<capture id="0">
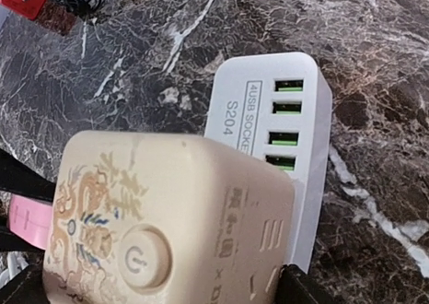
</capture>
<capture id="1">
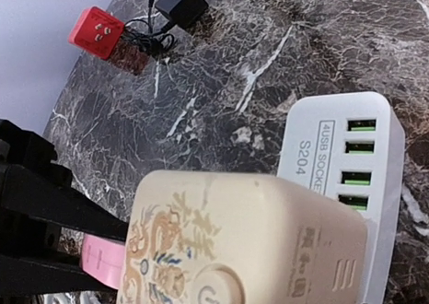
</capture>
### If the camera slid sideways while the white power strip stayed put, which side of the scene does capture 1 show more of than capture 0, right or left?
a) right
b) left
b) left

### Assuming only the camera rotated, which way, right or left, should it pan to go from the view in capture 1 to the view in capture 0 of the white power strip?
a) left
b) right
b) right

